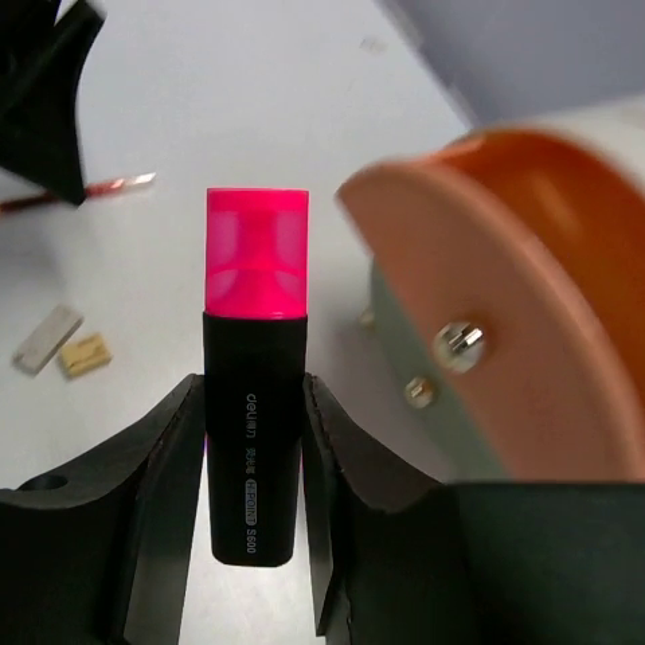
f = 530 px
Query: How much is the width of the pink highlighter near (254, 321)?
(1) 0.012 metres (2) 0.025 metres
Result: 2
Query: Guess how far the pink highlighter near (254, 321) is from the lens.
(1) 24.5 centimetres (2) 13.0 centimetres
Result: 2
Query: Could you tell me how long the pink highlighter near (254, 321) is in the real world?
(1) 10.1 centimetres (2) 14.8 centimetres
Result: 1
